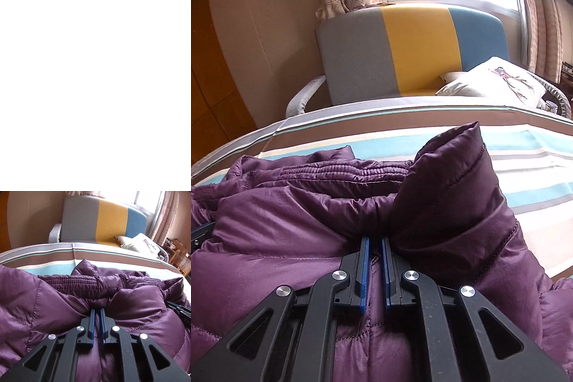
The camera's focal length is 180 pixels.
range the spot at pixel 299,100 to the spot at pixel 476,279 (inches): 27.0
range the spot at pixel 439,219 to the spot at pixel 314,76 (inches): 54.1
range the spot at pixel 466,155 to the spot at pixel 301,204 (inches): 4.4
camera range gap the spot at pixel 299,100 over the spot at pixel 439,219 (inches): 17.9
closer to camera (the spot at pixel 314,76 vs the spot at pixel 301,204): spot at pixel 301,204
